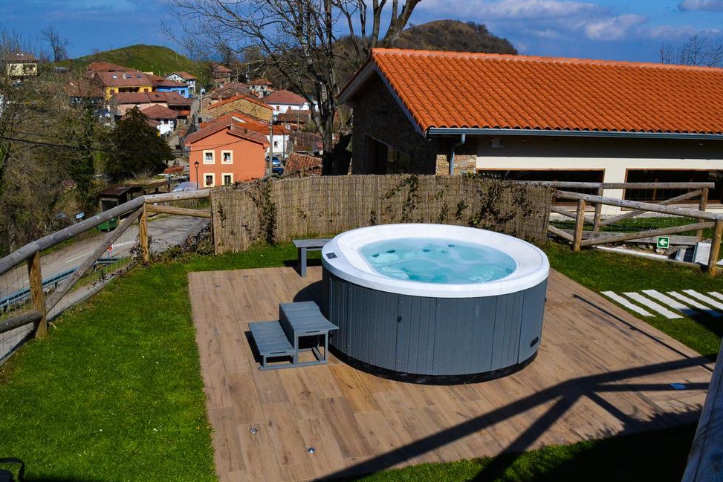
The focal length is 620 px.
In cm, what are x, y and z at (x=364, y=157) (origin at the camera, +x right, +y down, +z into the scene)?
(10, -261, 1954)

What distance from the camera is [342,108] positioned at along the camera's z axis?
4145cm

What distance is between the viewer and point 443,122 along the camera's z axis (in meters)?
13.2

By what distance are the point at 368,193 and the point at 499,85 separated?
18.2ft

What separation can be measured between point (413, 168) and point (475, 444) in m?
10.1

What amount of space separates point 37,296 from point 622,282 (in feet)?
28.9

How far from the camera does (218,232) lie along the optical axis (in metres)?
11.3

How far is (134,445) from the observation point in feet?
17.6

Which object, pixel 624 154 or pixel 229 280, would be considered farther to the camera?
pixel 624 154

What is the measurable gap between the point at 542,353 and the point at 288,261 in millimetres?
5148

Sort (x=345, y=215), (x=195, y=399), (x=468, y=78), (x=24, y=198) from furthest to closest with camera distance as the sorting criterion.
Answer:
(x=24, y=198) → (x=468, y=78) → (x=345, y=215) → (x=195, y=399)

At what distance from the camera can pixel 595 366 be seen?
24.0 feet

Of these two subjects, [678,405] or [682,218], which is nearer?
[678,405]

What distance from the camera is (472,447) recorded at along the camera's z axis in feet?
18.4

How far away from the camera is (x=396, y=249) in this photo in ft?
31.2

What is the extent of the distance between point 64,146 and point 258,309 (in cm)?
2533

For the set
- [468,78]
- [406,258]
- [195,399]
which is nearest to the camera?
[195,399]

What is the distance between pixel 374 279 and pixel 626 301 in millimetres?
4978

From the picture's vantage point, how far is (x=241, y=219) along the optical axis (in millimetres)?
11529

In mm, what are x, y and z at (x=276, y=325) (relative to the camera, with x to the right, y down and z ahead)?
(-1036, 1027, 7599)

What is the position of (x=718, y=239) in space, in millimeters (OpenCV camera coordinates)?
(6270, -27, 10830)

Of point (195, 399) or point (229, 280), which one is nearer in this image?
point (195, 399)

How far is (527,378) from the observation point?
23.0 feet
